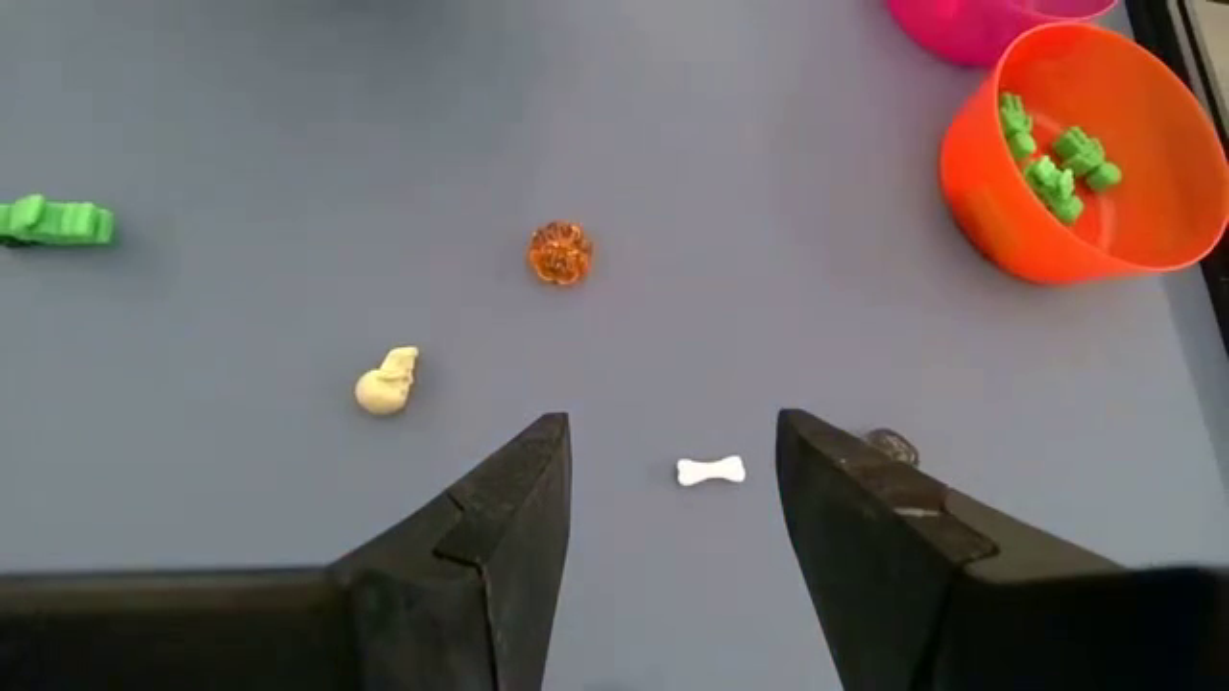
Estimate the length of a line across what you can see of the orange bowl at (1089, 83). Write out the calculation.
Actual span ≈ 11.4 cm
Edge pixels: (980, 88), (1202, 256)
Span in pixels = √((1202 − 980)² + (256 − 88)²) = 278 px
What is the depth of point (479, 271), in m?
0.227
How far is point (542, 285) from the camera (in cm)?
23.1
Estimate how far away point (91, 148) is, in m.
0.207
